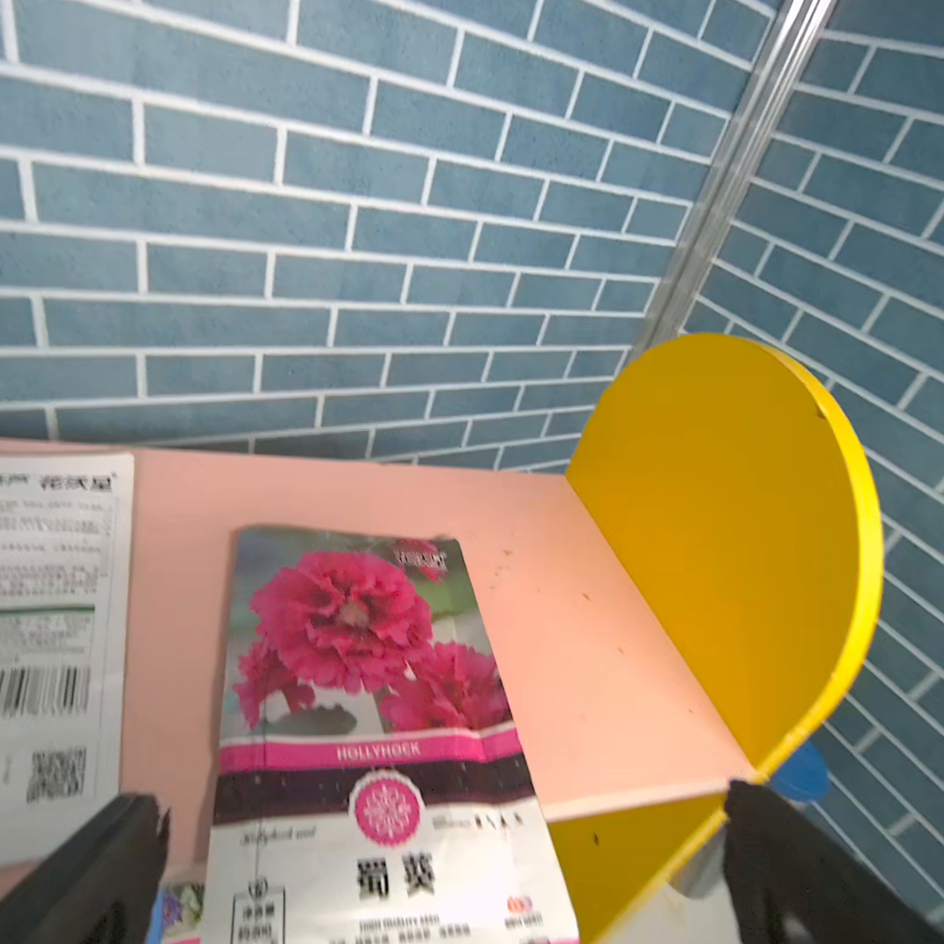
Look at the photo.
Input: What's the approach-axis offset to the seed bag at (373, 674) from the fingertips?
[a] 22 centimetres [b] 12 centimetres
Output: b
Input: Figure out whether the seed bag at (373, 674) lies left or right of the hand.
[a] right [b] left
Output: b
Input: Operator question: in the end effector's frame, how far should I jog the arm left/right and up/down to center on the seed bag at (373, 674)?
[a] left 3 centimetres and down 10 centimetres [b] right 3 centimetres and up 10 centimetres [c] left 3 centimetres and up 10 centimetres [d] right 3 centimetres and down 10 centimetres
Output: a
